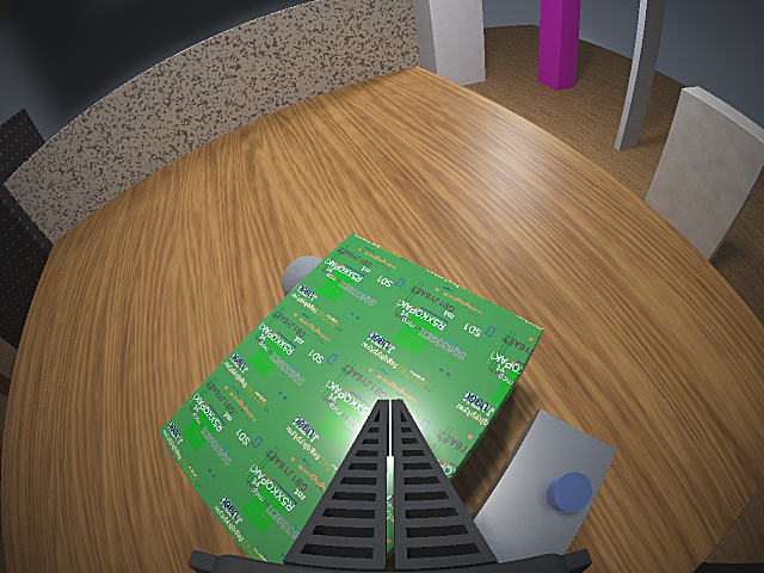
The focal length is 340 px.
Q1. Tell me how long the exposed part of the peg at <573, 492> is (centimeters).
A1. 1.8 cm

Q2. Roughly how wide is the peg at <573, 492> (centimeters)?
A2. 2.8 cm

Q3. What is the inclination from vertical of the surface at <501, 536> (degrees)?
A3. 90 degrees

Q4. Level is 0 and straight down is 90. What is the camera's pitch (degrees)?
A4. 52 degrees

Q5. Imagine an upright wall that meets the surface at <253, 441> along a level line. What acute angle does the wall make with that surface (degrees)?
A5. 90 degrees

